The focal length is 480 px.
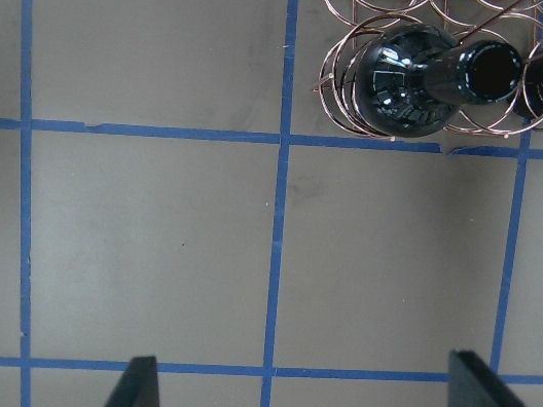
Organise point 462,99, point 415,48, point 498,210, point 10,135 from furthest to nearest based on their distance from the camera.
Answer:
point 498,210 → point 10,135 → point 415,48 → point 462,99

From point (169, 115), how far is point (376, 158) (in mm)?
205

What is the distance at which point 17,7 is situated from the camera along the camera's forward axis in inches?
16.70

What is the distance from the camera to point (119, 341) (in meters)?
0.485

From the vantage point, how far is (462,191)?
47.3 centimetres

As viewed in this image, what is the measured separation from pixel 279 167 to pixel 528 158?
24.7 cm

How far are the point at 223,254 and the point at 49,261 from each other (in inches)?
6.70

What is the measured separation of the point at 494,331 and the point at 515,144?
0.195 meters

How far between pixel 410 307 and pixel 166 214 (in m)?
0.265

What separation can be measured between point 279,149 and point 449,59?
0.249 m

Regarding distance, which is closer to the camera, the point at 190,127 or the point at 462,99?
the point at 462,99

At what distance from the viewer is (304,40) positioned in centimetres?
44.1

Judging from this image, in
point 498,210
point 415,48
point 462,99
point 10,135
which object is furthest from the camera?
point 498,210

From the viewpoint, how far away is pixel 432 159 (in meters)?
0.466

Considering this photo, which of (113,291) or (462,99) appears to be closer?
(462,99)

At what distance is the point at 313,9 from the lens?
437 mm

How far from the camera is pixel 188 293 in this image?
0.479 meters

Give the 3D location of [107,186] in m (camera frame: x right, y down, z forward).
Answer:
(-0.158, -0.016, 0.457)

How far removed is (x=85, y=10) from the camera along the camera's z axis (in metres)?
0.427

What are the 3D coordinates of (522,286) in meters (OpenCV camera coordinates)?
(0.259, 0.085, 0.493)

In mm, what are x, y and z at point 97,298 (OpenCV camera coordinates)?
(-174, 95, 476)

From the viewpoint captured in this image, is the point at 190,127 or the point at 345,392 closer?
the point at 190,127

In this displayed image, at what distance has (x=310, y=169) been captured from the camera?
46.2 centimetres
